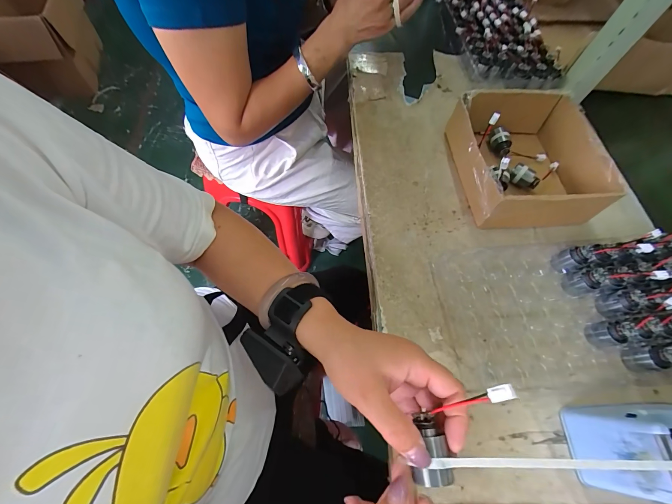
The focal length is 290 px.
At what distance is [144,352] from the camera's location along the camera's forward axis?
190 mm

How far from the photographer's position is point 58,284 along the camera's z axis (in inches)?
6.53

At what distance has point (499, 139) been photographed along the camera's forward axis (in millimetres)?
478

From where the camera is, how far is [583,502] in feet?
0.962

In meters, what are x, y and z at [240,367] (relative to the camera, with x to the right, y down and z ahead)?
(-0.115, 0.140, 0.353)

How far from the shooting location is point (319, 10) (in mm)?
546

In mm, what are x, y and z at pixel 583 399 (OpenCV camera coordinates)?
(281, 167, 330)

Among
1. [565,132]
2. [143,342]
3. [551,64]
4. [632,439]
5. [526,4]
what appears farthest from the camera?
[526,4]

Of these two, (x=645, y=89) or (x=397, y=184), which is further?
(x=645, y=89)

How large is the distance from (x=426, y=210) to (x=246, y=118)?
12.81 inches

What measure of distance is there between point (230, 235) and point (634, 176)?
0.991 m

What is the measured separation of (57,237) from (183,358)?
0.109 metres

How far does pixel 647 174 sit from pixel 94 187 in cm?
109.3

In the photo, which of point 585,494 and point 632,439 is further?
point 585,494

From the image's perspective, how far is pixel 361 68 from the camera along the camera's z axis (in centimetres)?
58.0

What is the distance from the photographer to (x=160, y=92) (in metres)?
1.429

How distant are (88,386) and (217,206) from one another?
21.5 cm

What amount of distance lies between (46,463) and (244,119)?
46.0 cm

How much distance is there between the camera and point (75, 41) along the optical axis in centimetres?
146.6

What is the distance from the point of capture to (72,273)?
6.74 inches

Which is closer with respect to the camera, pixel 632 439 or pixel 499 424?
pixel 632 439

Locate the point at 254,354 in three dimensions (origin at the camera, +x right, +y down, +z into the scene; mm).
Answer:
(-76, 96, 272)

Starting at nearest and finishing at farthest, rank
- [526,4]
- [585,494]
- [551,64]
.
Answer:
[585,494], [551,64], [526,4]
